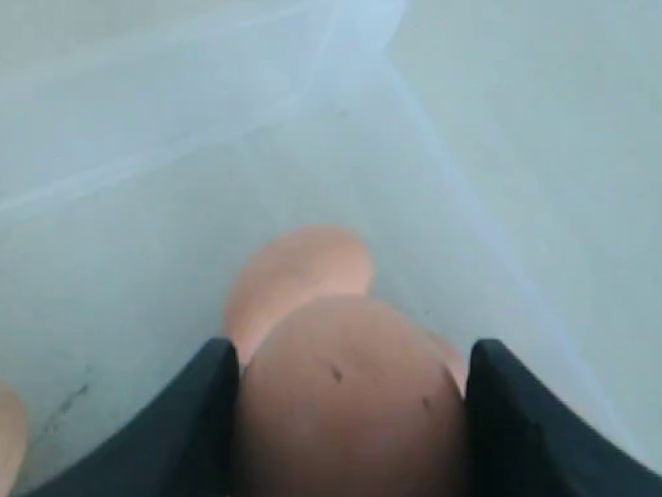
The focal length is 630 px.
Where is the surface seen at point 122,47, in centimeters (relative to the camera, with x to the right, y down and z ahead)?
(-8.9, -8.6, 27.2)

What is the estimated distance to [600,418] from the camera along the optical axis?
0.258m

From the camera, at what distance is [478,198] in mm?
284

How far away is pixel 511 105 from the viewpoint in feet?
1.017

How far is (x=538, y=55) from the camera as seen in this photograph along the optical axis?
0.326m

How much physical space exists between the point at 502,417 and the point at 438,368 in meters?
0.013

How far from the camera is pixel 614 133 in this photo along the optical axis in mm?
318

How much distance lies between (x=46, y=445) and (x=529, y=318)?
18.7cm

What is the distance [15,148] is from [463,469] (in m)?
0.174

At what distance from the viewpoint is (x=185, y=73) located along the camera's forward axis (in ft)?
0.708

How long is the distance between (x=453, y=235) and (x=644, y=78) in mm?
161

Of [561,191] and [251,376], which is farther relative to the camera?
[561,191]

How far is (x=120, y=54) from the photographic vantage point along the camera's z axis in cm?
27.1

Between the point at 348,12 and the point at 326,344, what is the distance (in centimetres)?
16.9

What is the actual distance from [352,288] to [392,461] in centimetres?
12.1

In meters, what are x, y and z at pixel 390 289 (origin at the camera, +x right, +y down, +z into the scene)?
(0.024, 0.017, 0.257)

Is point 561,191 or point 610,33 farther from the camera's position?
point 610,33

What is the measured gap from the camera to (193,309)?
23.6 cm

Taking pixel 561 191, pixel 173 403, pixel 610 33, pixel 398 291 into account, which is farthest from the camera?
pixel 610 33

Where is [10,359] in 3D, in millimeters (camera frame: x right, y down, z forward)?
(-106, 37, 217)

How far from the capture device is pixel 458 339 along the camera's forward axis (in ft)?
0.839

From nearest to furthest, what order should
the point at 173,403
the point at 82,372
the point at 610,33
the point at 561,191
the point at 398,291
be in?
the point at 173,403 < the point at 82,372 < the point at 398,291 < the point at 561,191 < the point at 610,33

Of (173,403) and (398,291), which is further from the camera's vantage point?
(398,291)
